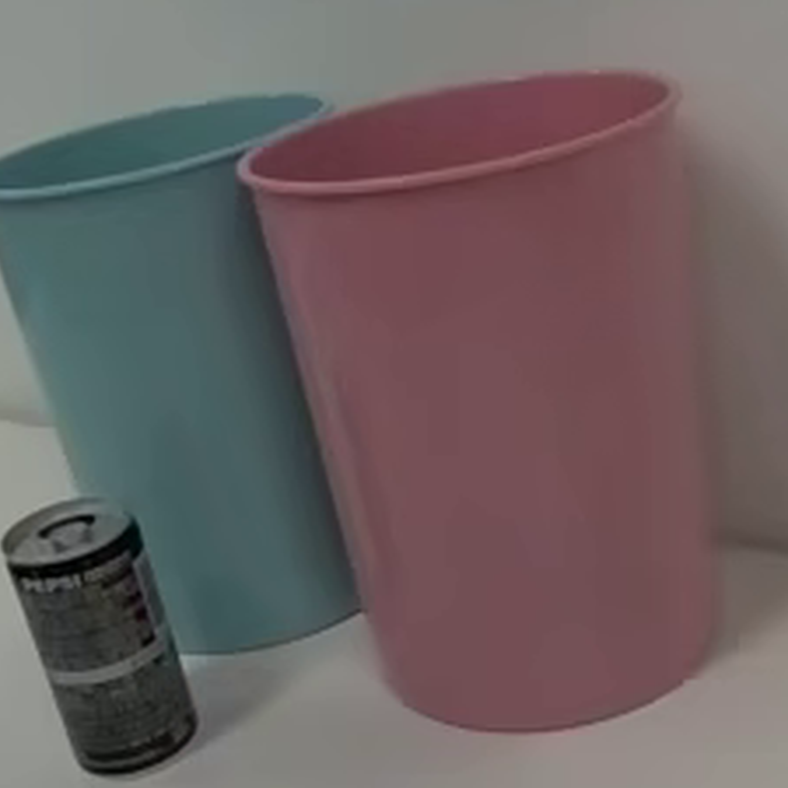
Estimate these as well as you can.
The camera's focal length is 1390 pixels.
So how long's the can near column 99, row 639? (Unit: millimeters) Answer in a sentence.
It's 111 mm long.
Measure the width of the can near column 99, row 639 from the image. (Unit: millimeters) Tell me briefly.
Somewhere near 50 mm.
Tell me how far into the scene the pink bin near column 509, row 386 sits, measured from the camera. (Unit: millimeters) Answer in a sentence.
I'd estimate 470 mm.
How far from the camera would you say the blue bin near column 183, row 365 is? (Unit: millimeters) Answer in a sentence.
It's 568 mm away.
